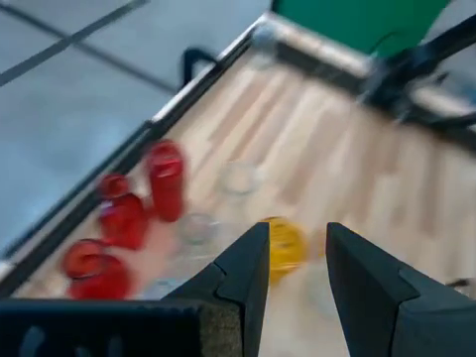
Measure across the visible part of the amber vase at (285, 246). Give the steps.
True size: about 6.6 cm
Opposite edges: (281, 217), (290, 273)
Size in the image = sqrt((290 - 281)^2 + (273 - 217)^2) = 57 px
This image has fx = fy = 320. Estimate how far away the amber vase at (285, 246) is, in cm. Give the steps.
Distance = focal length * true size / size in the image = 320 * 6.6 / 57 = 37.1 cm
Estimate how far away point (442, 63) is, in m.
0.66
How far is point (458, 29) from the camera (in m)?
0.59
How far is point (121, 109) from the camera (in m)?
1.73
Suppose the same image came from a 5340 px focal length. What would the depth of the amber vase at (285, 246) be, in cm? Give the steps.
Distance = focal length * true size / size in the image = 5340 * 6.6 / 57 = 618.3 cm
